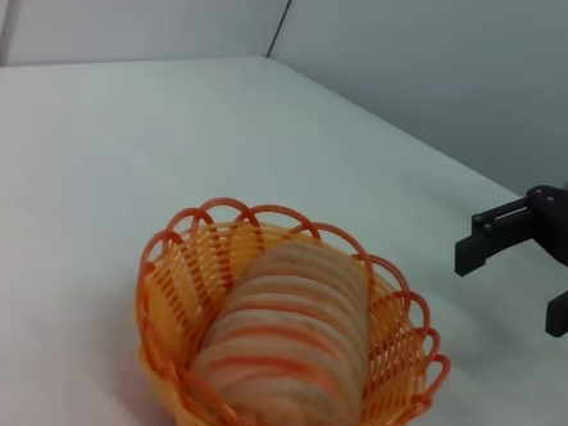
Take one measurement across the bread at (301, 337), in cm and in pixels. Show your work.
Real span ≈ 6.6 cm
Edge pixels: (214, 323), (367, 349)
Span in the image = √((367 − 214)² + (349 − 323)²) = 155 px
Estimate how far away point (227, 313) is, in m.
0.323
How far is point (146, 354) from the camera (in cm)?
27.6
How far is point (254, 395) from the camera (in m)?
0.277
